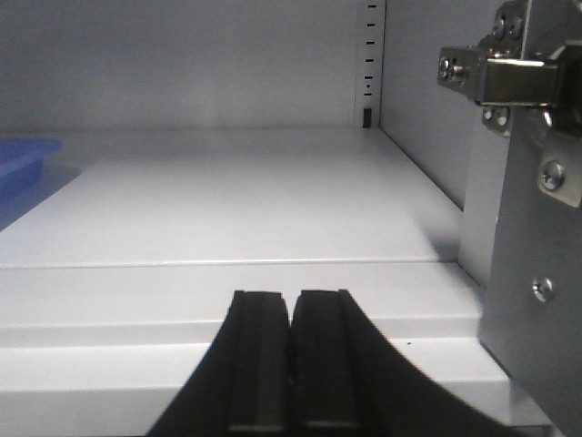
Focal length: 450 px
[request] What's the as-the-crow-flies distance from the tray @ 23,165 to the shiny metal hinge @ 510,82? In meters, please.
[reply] 0.34 m
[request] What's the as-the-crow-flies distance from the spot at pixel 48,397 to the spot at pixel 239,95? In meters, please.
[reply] 0.43 m
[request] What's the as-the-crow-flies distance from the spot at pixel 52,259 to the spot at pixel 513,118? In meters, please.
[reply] 0.25 m
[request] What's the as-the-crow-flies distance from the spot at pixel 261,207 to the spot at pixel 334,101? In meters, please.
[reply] 0.27 m
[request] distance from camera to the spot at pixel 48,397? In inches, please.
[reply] 7 in
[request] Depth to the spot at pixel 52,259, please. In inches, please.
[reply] 10 in
